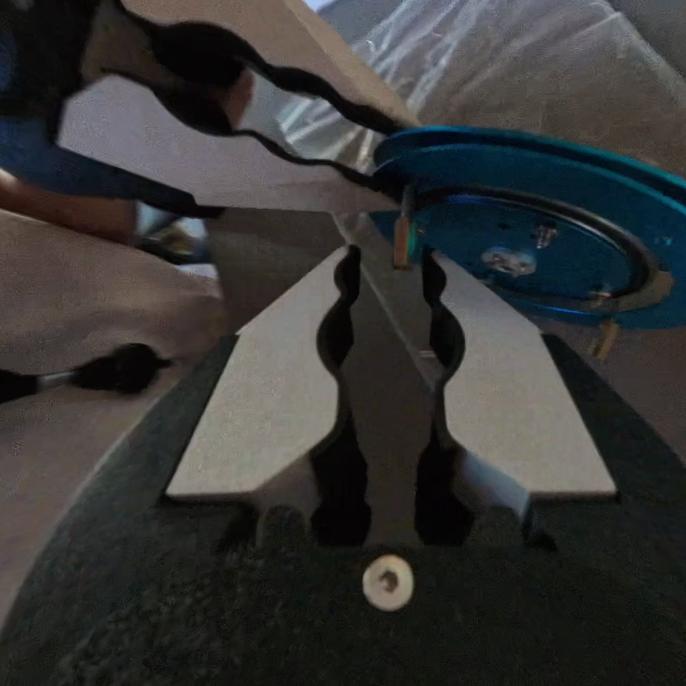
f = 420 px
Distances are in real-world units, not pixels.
| d(the spot at column 351, row 290, the spot at column 402, row 363) | 105 mm |
| d_depth(the brass standoff near column 403, row 239, the spot at column 556, row 445) | 49 mm |
| the spot at column 230, row 663 distance from viewpoint | 50 mm |
